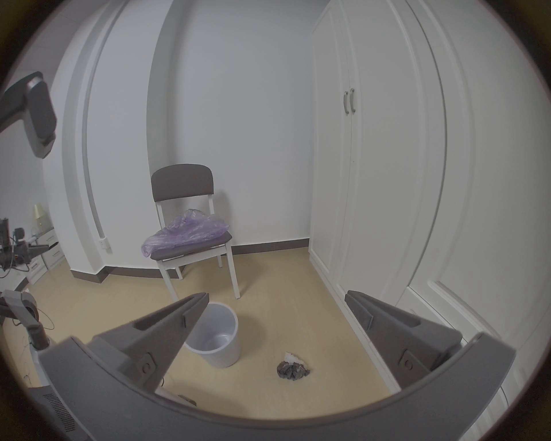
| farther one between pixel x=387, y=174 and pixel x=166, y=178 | pixel x=166, y=178 |
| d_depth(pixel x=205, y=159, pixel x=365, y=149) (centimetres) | 52.4 |
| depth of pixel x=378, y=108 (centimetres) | 36.7 |
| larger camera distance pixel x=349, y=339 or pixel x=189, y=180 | pixel x=189, y=180 |
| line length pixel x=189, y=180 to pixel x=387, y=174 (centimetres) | 100.6 |
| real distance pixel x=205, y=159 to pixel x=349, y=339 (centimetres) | 144.5 |
